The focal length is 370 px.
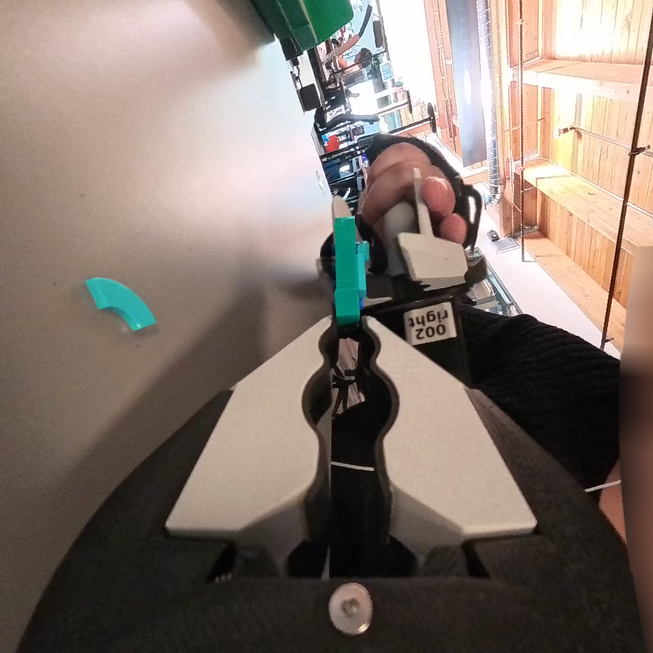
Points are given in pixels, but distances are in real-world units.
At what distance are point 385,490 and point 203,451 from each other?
0.039 m

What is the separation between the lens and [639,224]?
10.727 ft

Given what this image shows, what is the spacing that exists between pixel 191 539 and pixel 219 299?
0.120m

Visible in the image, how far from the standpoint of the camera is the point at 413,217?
0.667 ft

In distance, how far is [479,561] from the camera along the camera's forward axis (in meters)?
0.055

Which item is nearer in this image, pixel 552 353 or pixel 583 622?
pixel 583 622

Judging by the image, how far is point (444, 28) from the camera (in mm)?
5095

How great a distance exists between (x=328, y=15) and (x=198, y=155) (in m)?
0.447

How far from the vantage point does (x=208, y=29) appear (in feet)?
0.855

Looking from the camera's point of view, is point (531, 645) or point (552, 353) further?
point (552, 353)

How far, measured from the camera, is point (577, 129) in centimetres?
425.7

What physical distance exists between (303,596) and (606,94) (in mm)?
4690

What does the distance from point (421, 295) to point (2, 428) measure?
0.715 ft

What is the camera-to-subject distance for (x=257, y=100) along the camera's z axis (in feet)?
1.096

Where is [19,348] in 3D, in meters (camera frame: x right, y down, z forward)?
(-0.062, 0.005, 0.081)

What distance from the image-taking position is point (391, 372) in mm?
100

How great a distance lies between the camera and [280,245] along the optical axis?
0.283m

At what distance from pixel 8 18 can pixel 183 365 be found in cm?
9.9

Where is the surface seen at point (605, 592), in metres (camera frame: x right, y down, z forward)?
(0.042, 0.040, 0.049)

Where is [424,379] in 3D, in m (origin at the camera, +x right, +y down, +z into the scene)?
(0.027, 0.015, 0.096)
